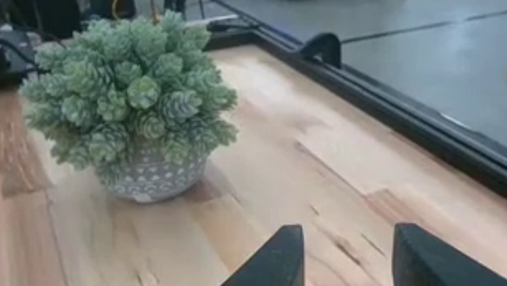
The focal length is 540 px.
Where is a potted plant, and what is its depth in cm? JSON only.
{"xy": [127, 96], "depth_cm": 35.4}
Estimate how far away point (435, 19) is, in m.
3.934
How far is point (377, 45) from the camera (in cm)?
342.7
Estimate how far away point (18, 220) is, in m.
0.412
